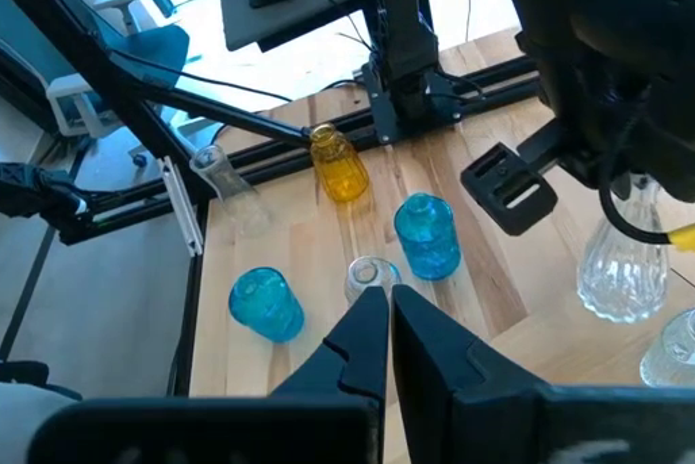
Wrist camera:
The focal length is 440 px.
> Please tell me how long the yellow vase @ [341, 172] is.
That's around 113 millimeters.
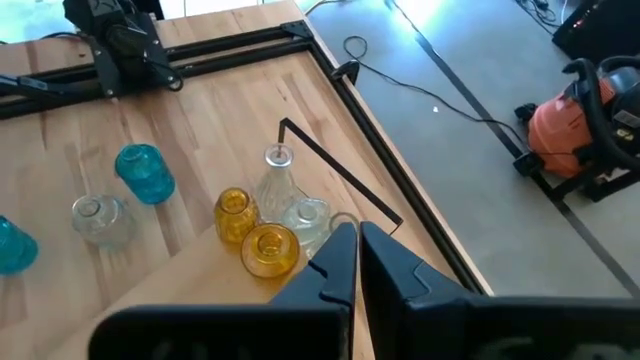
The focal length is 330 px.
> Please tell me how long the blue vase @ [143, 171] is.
That's around 100 millimeters.
